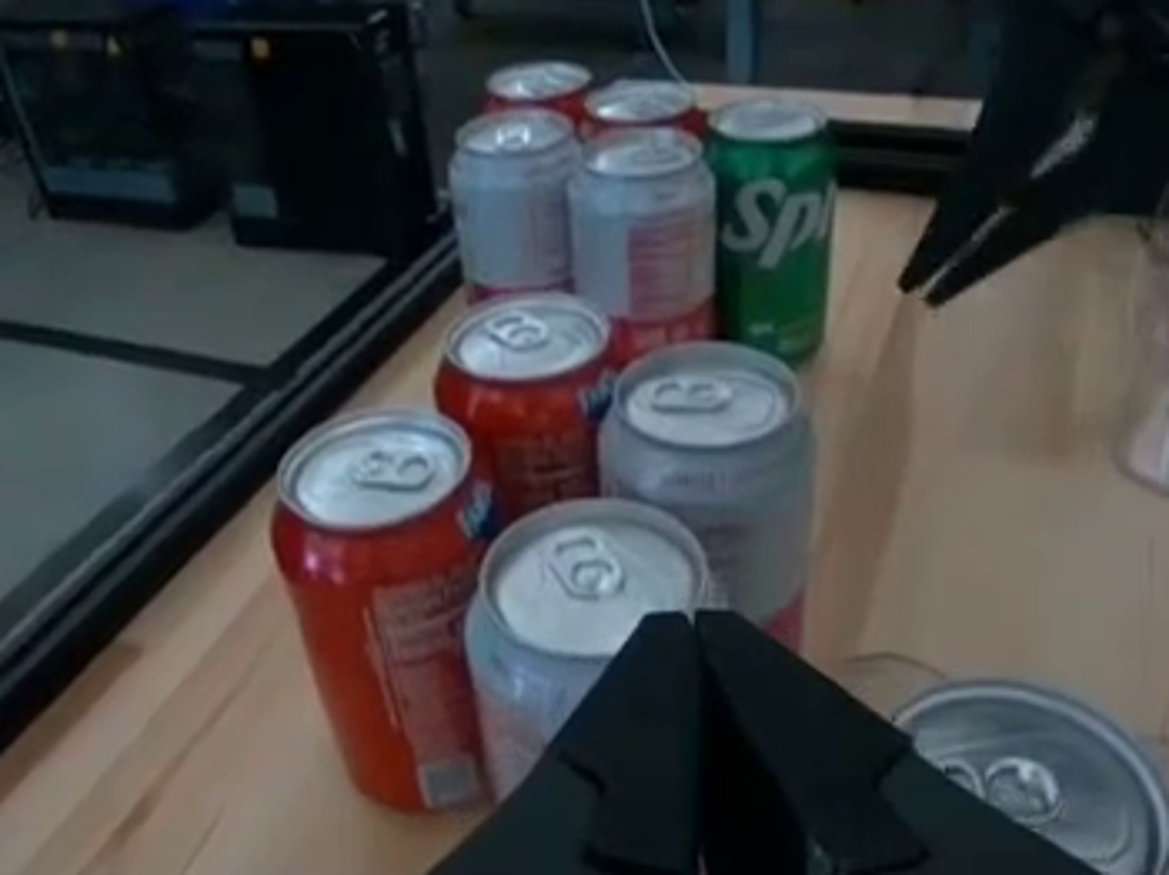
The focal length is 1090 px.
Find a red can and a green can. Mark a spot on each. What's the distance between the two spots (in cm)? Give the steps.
Red can: pixel (382, 515), depth ≈ 28.6 cm
Green can: pixel (776, 161), depth ≈ 47.6 cm
Offset in the image plane ≈ 20.4 cm
Depth offset = 47.6 - 28.6 = 19.0 cm
Straight-line distance = √(offset in the image plane² + depth offset²) = √(20.4² + 19.0²) = 27.9 cm
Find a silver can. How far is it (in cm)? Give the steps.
Location: (709, 439)
Opposite edges: (603, 486), (813, 499)
Span in the image = √((813 - 603)² + (499 - 486)²) = 210 px
True span ≈ 6.2 cm
Distance from the camera = focal length · true span / span in the image = 1090 · 6.2 / 210 = 32.2 cm
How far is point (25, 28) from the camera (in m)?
2.779
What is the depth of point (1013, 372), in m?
0.532
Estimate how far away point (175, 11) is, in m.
2.755
